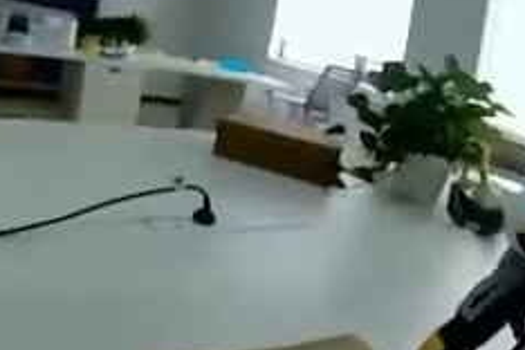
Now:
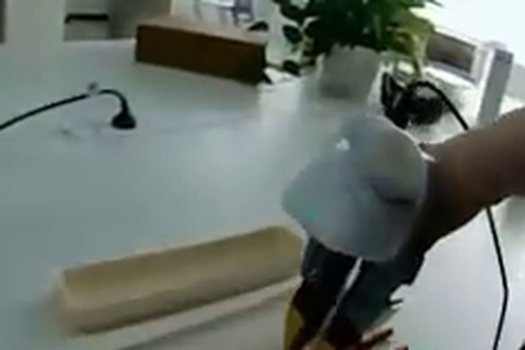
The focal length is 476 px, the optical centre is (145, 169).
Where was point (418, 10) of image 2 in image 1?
[489, 119]
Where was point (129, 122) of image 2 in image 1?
[208, 218]
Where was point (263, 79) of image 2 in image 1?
[336, 183]
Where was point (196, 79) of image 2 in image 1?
[273, 179]
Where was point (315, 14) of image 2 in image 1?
[391, 121]
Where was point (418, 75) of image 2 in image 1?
[483, 184]
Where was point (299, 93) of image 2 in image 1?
[371, 199]
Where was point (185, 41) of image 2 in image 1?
[264, 140]
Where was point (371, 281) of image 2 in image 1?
out of view
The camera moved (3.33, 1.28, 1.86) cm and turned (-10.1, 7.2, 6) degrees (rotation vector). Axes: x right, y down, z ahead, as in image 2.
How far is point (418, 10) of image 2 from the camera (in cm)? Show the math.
Same point in image 1: (489, 119)
Lens distortion: too large to triangulate
Depth ≈ 93.6 cm
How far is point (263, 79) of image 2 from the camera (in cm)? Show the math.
Same point in image 1: (336, 183)
Lens distortion: too large to triangulate
Depth ≈ 105.0 cm
